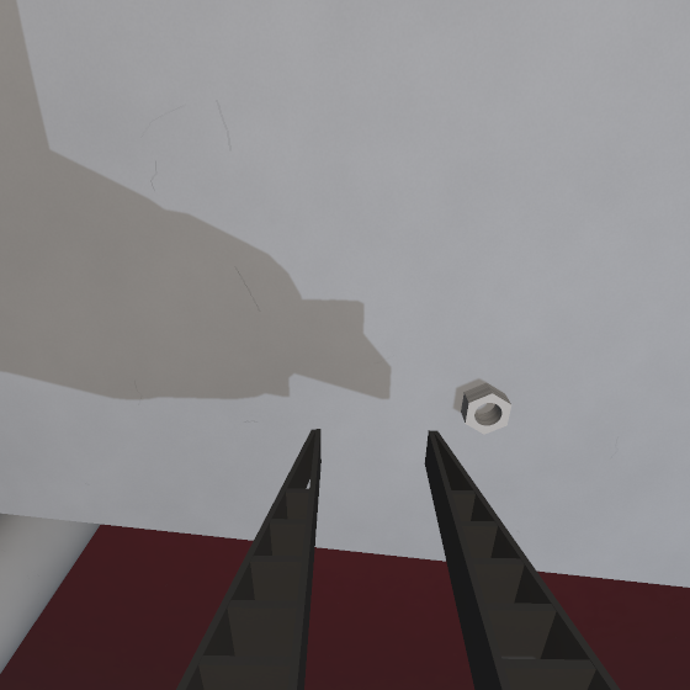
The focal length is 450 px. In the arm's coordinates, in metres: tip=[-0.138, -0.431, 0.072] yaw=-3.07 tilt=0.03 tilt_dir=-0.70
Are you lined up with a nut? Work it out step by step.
Nut: at (486, 418)
Going straight down, the gripper lands at: (371, 395)
Offset right in the image ≈ 0.046 m
Offset up in the image ≈ -0.007 m
Image right, in the arm's axes = (cos(yaw), sin(yaw)) = (cos(-3.07), sin(-3.07)) = (-0.997, -0.072)
Image up, in the arm's axes = (-sin(yaw), cos(yaw)) = (0.072, -0.997)
Move = offset right × image right + offset up × image up = 0.046 × (-0.997, -0.072) + (-0.007) × (0.072, -0.997) = (-0.046, 0.004) m
New position = tip + move = (-0.138, -0.431) + (-0.046, 0.004) = (-0.184, -0.427) m
Length of the move = √((-0.046)² + 0.004²) = 0.046 m
Lined up (within 0.02 m)? 0.046 ≥ 0.02, so no
